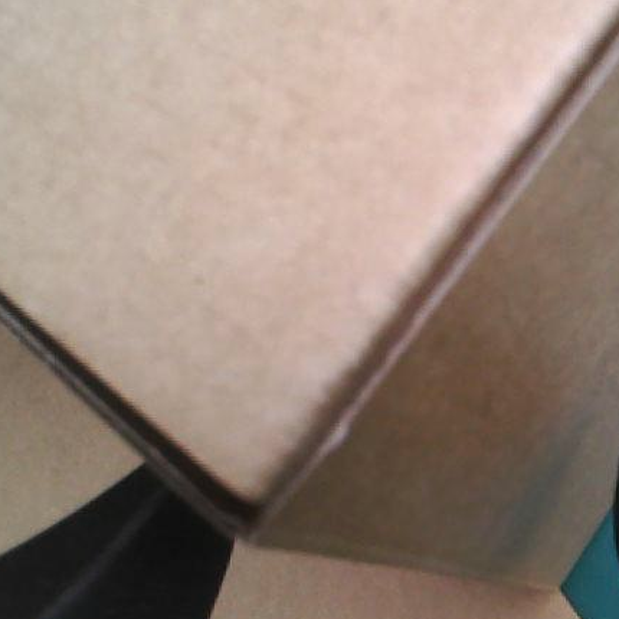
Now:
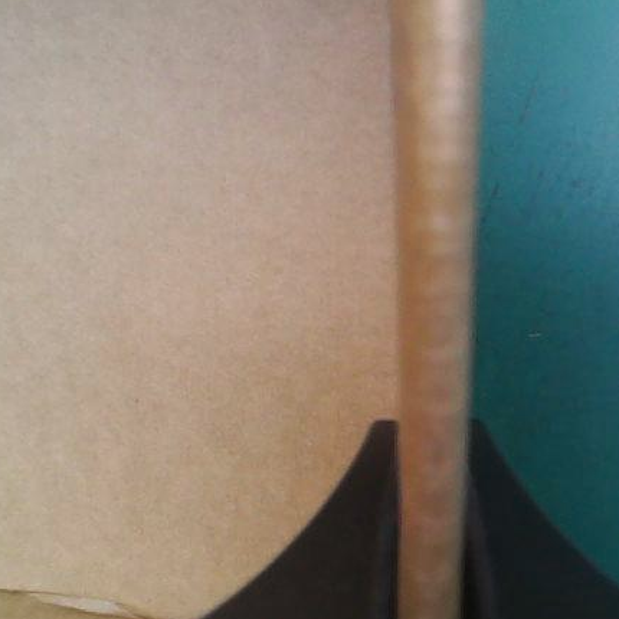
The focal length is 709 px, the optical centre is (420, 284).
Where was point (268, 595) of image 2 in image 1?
on the gripper
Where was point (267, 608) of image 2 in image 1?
on the gripper
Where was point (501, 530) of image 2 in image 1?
on the gripper
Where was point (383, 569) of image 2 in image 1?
on the gripper
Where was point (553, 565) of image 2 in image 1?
on the gripper
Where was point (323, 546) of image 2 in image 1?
on the gripper
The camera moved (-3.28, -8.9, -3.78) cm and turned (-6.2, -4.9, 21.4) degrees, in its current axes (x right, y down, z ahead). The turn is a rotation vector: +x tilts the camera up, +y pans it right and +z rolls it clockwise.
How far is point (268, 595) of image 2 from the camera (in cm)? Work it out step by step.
Same point in image 1: it moves with the camera, so can't triangulate
Depth by eye ≈ 7.0 cm
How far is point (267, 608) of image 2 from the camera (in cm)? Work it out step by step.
Same point in image 1: it moves with the camera, so can't triangulate
Depth by eye ≈ 6.8 cm
